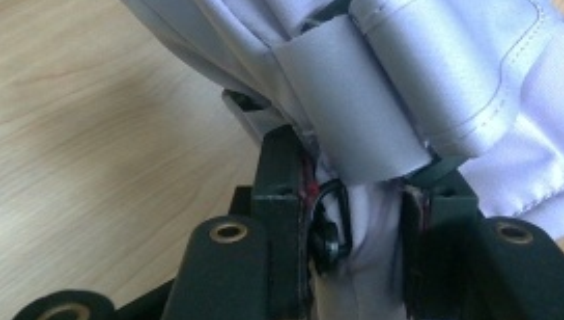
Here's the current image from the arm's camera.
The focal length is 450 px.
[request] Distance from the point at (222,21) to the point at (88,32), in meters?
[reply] About 0.192 m.
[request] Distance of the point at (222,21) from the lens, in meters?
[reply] Close to 0.077 m.
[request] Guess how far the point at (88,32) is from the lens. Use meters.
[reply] About 0.239 m.
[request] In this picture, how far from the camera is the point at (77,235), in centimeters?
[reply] 20.3 cm, roughly.
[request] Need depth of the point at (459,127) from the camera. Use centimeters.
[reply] The camera is 6.7 cm from the point at (459,127).
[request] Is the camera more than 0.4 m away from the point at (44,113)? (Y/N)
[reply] N
